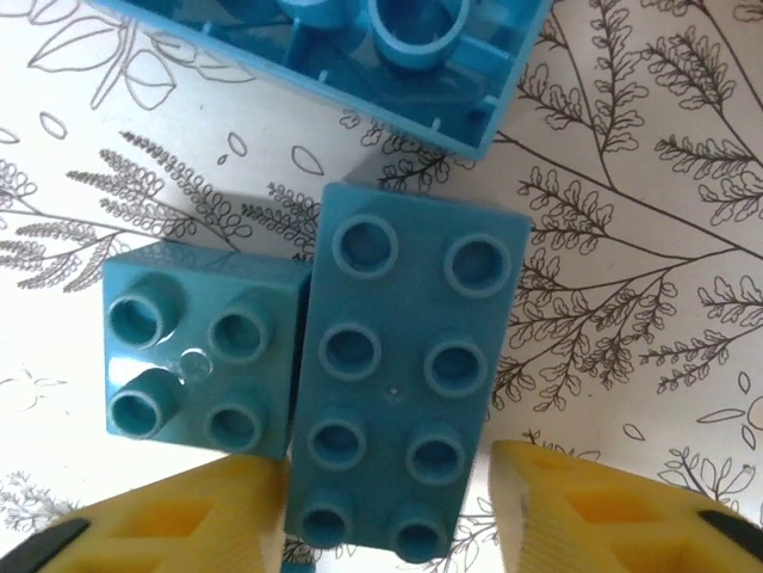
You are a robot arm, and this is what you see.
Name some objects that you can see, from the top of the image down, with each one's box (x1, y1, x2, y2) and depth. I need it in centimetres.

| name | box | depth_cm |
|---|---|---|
| blue toy building block | [286, 185, 531, 562] | 7.1 |
| blue toy building block | [104, 242, 310, 458] | 7.5 |

